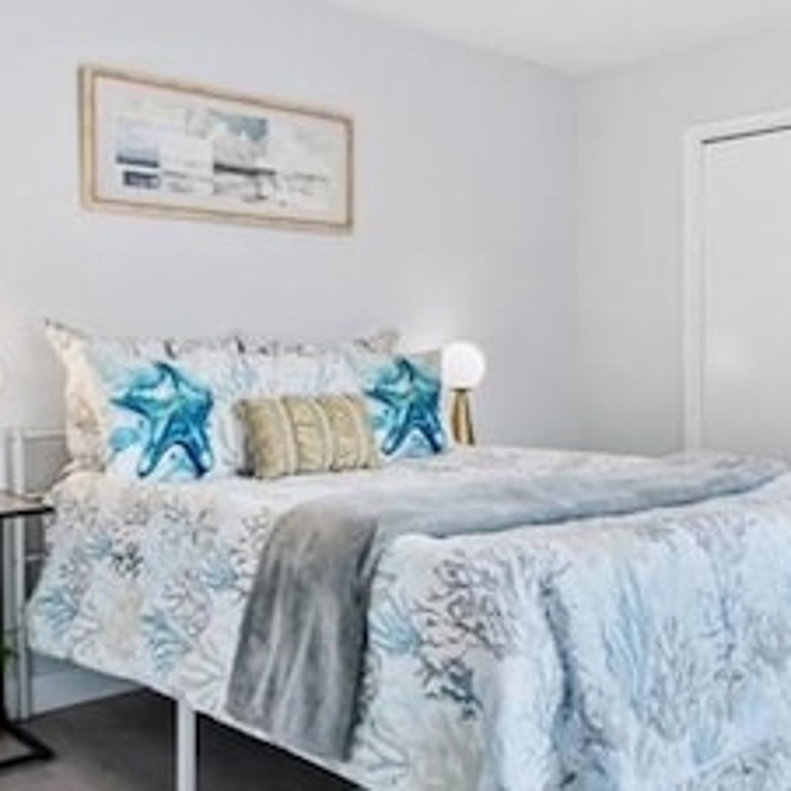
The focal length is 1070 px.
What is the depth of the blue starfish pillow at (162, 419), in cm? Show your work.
Edges: (162, 359), (162, 479)
Actual size ≈ 33.5 cm
Size in pixels = 479 - 359 = 120 px
Distance from the camera = focal length · actual size / size in pixels = 1070 · 33.5 / 120 = 298.7 cm
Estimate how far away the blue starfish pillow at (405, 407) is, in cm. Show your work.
Edges: (403, 354), (403, 458)
Actual size ≈ 34.9 cm
Size in pixels = 458 - 354 = 104 px
Distance from the camera = focal length · actual size / size in pixels = 1070 · 34.9 / 104 = 359.1 cm
